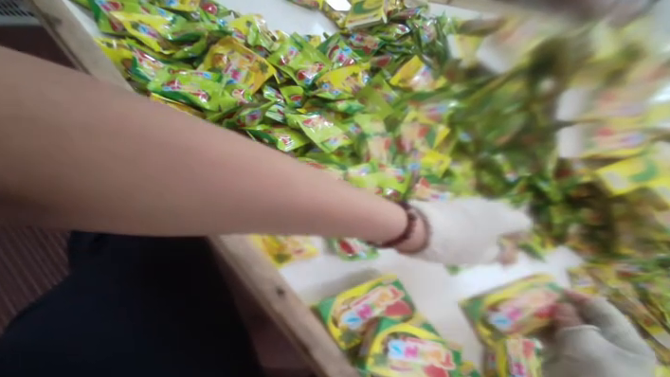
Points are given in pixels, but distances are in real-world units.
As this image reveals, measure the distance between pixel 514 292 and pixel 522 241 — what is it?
0.189m

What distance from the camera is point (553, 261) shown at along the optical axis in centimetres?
40.0

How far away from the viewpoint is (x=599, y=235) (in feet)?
1.497

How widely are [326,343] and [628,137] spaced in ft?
1.759

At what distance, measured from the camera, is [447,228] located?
0.672 ft

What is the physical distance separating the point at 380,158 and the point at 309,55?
17.9 cm

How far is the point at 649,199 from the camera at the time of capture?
38.6 cm

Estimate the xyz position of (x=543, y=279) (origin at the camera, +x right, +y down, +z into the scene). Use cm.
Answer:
(19.0, 10.8, 24.2)

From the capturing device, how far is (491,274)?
0.350 metres

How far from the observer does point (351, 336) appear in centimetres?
21.9

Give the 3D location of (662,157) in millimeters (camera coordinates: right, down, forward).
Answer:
(472, -59, 418)

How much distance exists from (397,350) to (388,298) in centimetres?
6.0

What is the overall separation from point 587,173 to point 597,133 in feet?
0.239

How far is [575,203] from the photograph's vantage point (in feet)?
1.520

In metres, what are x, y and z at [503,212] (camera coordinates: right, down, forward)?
(0.137, 0.026, 0.233)

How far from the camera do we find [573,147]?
0.428 meters

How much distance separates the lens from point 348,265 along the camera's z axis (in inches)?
10.97
